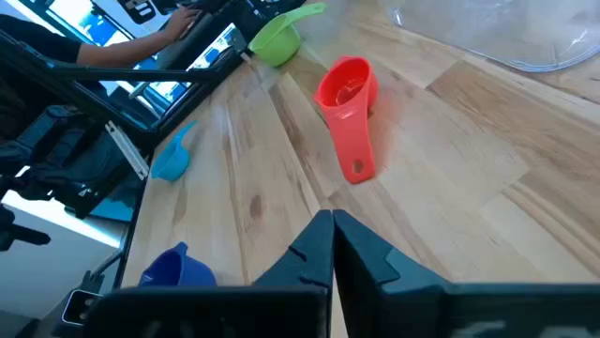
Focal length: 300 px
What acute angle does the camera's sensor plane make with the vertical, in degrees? 35°
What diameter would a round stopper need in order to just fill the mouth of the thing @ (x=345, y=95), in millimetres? 56 mm
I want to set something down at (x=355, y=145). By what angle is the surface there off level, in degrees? 20°
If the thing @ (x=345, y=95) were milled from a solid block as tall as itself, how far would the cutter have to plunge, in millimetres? 24 mm
